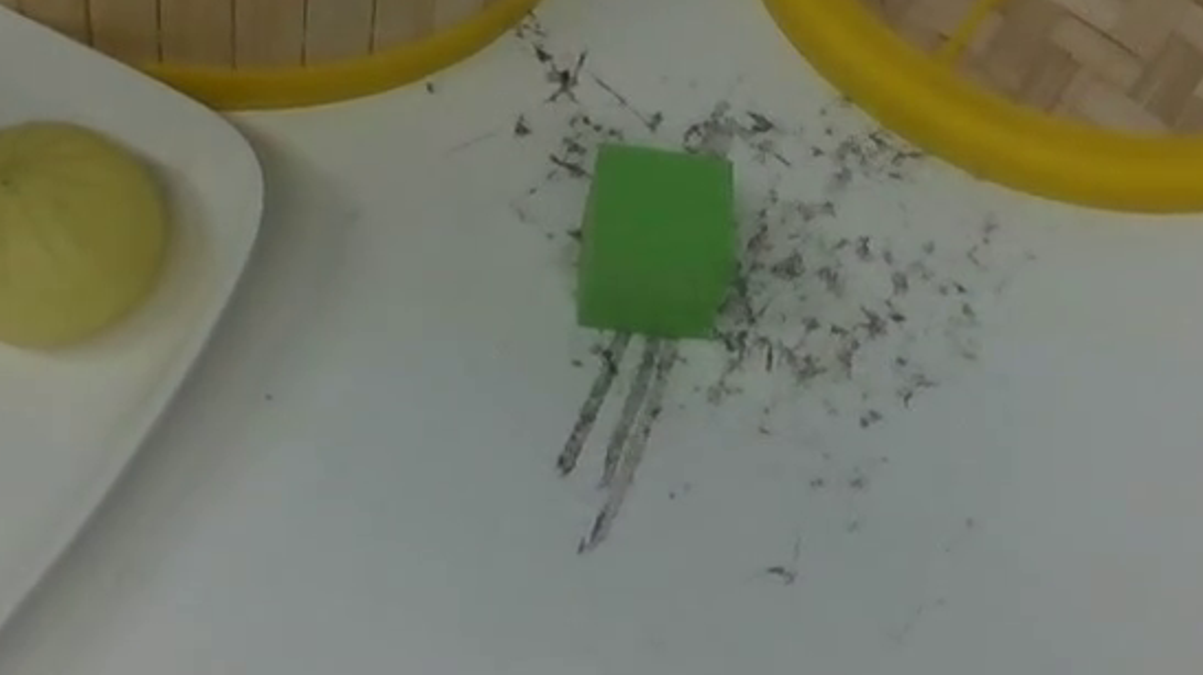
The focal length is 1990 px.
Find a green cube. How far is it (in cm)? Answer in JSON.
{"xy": [658, 258], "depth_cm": 49.2}
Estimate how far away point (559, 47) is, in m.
0.57
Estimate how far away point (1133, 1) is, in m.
0.58
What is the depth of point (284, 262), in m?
0.51
